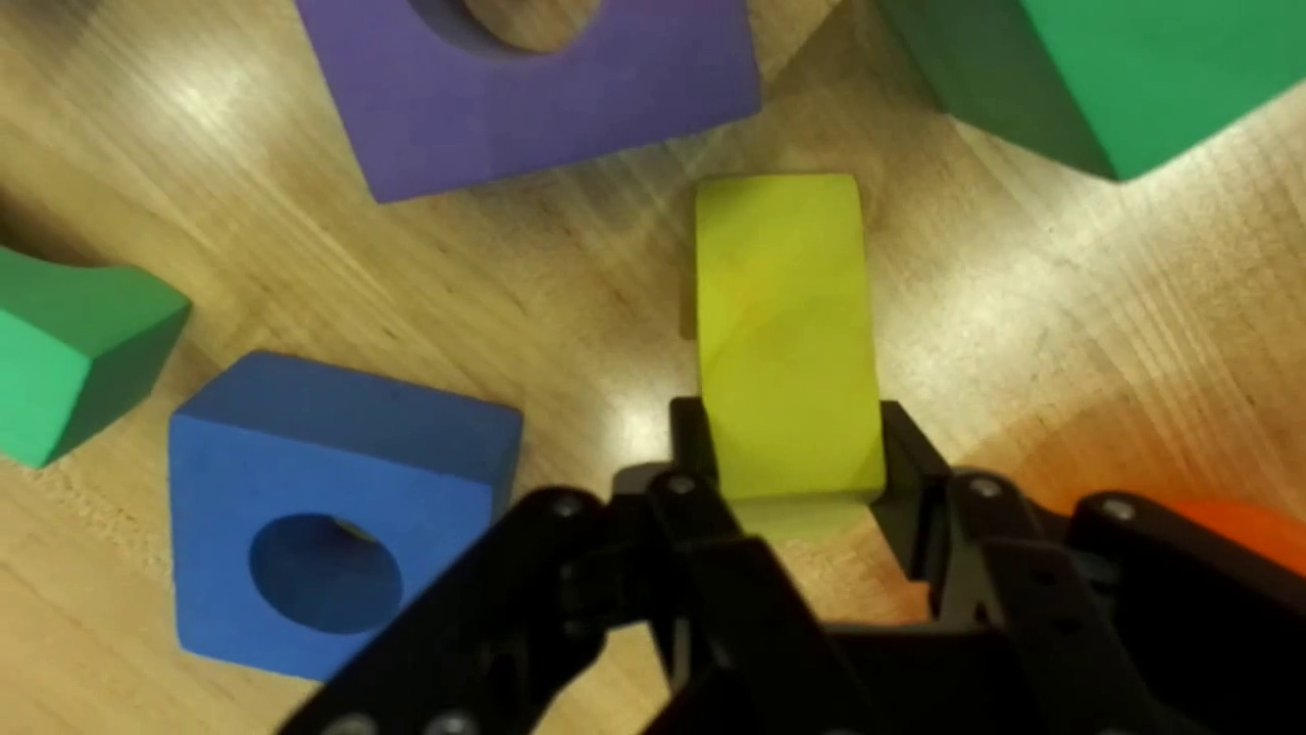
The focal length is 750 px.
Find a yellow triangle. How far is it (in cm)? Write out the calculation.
Position in the image: (789, 306)
Endpoints: (699, 361), (873, 347)
Size in the image = √((873 − 699)² + (361 − 347)²) = 175 px
True size ≈ 3.7 cm
Depth = focal length × true size / size in the image = 750 × 3.7 / 175 = 15.9 cm
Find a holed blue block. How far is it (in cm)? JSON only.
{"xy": [336, 484], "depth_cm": 17.6}
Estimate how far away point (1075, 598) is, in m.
0.09
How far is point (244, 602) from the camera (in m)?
0.19
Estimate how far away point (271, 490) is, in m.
0.18
